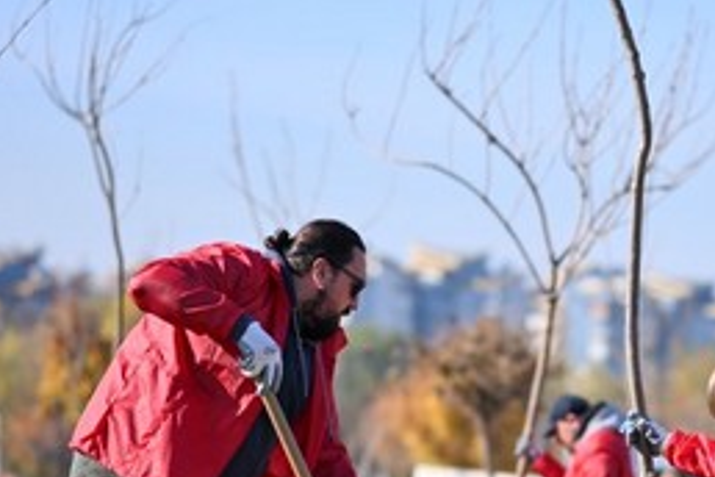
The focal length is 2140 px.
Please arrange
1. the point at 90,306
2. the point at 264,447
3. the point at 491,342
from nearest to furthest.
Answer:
the point at 264,447 → the point at 491,342 → the point at 90,306

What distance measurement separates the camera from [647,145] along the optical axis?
709 cm

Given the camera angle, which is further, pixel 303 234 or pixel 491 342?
pixel 491 342

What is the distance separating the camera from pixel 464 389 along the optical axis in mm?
38580

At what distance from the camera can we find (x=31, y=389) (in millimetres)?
71084

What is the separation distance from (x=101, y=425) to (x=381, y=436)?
168ft

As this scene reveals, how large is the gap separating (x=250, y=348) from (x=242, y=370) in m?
0.13

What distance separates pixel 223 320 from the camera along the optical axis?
657 cm

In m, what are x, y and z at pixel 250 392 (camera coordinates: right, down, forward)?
(-0.34, 0.49, 6.80)

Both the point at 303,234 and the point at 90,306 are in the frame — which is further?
the point at 90,306

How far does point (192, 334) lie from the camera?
682 cm

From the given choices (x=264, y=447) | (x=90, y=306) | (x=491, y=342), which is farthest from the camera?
(x=90, y=306)

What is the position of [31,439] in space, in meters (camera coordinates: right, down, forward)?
(-9.23, 5.73, 61.71)

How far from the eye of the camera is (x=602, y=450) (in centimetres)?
1217

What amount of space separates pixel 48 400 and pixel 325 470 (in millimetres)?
41338

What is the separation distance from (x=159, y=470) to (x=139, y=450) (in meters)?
0.11

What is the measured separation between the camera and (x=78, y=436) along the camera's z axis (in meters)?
6.90

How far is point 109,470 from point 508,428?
41.1 m

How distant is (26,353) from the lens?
76.4 meters

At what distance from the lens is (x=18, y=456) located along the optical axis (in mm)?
65552

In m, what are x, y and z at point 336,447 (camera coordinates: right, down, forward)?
(-0.07, 0.73, 7.52)

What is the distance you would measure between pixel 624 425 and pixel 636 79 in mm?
1138
